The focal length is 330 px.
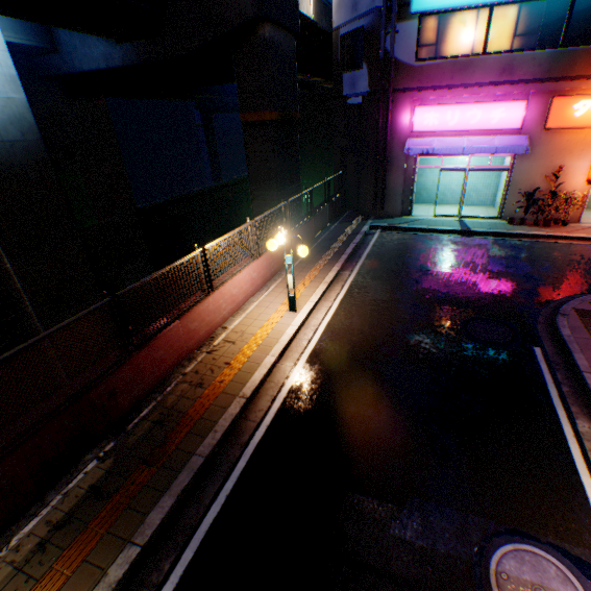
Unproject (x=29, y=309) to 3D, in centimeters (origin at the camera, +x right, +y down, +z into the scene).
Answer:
(-481, 27, 627)

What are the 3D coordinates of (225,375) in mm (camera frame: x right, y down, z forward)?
(-1494, 1749, 7207)

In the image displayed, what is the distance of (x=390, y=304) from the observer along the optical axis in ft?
32.5

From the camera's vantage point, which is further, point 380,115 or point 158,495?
point 380,115

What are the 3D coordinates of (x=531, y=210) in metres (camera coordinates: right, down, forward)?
(11.25, -4.04, 15.57)

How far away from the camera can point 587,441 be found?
17.5 ft

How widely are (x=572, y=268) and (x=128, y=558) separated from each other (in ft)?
47.7

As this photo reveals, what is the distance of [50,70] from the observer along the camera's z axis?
52.0ft

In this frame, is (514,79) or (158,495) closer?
(158,495)

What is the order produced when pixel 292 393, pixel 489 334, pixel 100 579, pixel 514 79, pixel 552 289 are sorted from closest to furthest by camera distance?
1. pixel 100 579
2. pixel 292 393
3. pixel 489 334
4. pixel 552 289
5. pixel 514 79

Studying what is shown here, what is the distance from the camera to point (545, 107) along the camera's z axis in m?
13.8

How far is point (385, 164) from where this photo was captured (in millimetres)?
16555

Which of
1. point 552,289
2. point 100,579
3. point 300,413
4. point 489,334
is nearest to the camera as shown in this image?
point 100,579

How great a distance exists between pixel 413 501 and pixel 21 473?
557cm

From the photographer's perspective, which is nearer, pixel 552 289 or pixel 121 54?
pixel 552 289

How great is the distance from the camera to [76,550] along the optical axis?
14.2 ft

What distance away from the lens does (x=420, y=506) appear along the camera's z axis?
466cm

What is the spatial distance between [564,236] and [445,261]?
5.95m

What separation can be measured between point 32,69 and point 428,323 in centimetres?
2052

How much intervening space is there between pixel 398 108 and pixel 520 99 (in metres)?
5.08

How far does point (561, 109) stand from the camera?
13546 millimetres

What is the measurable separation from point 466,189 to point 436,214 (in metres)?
2.84

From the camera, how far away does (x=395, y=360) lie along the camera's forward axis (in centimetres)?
761
